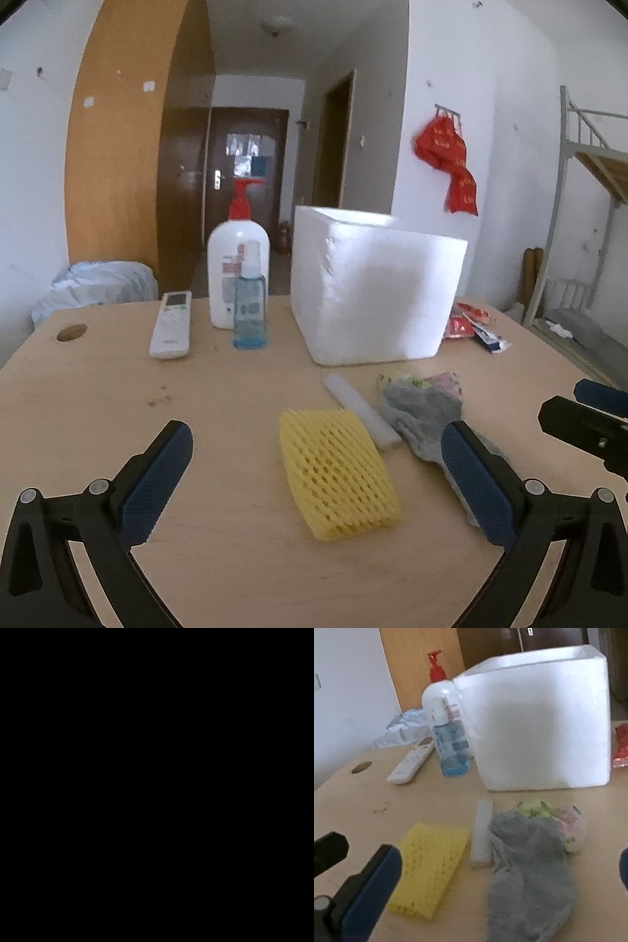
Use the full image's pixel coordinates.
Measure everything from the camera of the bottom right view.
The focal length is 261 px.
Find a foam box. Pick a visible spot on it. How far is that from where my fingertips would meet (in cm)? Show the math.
Where the fingertips would meet: at (512, 843), depth ≈ 12.9 cm
Foam box: at (544, 725), depth ≈ 29.0 cm
Forward = object depth - fingertip depth = 29.0 - 12.9 = 16.1 cm
Right of the fingertips ≈ 3.7 cm
Down from the fingertips ≈ -8.9 cm
Total distance = sqrt(forward^2 + right^2 + down^2) = sqrt(16.1^2 + 3.7^2 + (-8.9)^2) = 18.8 cm
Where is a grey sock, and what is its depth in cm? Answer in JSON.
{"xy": [529, 890], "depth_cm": 20.4}
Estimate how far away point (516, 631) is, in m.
3.437
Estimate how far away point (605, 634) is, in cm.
280.9
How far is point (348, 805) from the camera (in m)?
0.410
